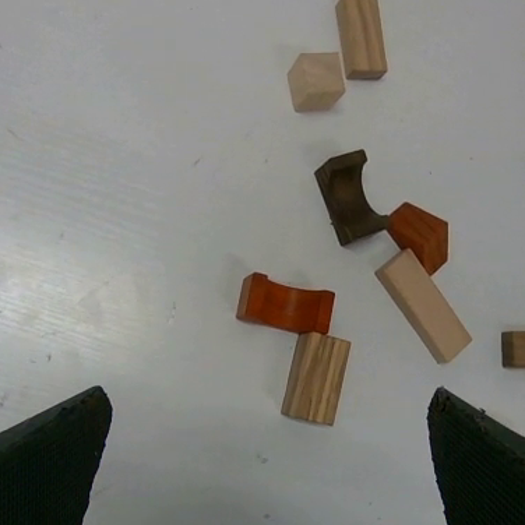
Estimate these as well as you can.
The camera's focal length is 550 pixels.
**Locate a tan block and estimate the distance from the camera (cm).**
[316, 379], 37cm

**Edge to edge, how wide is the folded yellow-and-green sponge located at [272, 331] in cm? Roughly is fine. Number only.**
No folded yellow-and-green sponge in view.

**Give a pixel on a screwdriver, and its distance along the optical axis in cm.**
Screwdriver not found.

